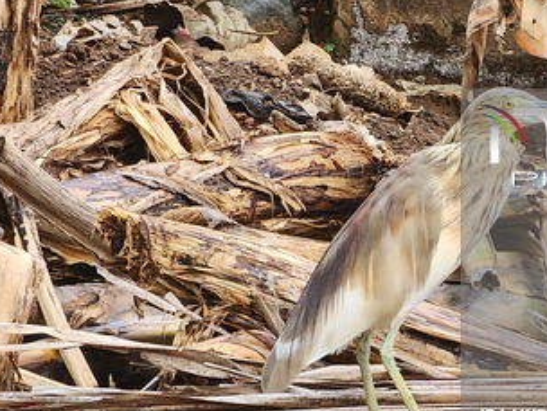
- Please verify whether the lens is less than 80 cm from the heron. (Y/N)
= N
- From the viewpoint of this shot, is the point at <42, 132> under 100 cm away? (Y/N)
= N
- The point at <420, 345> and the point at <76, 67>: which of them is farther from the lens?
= point at <76, 67>
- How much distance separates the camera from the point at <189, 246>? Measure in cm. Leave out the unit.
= 173
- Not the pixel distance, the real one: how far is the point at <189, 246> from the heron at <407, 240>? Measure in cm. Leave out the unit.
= 55
